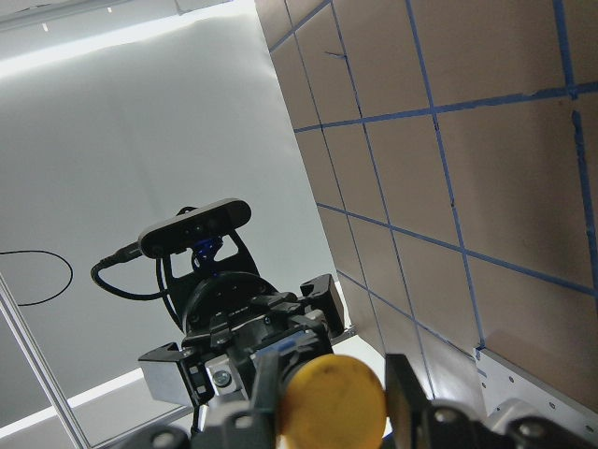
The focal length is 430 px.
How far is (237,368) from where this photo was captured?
206 millimetres

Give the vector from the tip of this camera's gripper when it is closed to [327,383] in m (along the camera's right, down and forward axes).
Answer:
(-0.003, -0.008, -0.022)

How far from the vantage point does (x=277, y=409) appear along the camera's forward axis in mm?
124

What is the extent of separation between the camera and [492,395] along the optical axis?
788 mm

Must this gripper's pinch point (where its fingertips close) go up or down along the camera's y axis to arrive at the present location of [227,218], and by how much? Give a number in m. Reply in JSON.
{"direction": "up", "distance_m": 0.062}

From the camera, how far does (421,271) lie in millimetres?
898

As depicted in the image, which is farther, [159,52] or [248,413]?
[159,52]

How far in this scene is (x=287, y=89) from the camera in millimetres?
1259

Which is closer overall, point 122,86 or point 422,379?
point 422,379

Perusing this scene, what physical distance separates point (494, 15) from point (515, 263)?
332mm

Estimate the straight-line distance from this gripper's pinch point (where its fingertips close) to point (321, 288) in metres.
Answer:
0.106

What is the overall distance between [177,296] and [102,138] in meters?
1.749

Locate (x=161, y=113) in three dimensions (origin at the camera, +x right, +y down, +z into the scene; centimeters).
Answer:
(-62.5, -47.1, 188.3)

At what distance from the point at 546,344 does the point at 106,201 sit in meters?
1.764

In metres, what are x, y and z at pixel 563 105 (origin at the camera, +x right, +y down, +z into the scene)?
(0.274, -0.123, 0.455)

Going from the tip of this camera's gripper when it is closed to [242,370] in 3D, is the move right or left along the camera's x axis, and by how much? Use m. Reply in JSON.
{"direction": "left", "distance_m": 0.041}

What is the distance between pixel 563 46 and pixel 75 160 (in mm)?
1851

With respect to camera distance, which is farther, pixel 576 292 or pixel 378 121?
pixel 378 121

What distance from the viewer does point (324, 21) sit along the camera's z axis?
89.6 centimetres

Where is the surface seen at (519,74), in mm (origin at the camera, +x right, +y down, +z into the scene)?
(246, -169, 493)

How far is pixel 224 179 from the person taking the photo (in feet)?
6.595

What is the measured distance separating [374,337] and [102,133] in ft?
4.546

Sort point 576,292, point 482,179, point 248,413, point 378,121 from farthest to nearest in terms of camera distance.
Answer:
point 378,121 → point 482,179 → point 576,292 → point 248,413

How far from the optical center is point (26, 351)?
108.0 cm

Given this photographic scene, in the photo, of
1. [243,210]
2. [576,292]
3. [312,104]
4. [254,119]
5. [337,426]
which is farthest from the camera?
[254,119]

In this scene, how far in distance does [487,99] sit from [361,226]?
23.80 inches

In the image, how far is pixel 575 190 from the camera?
1.578 ft
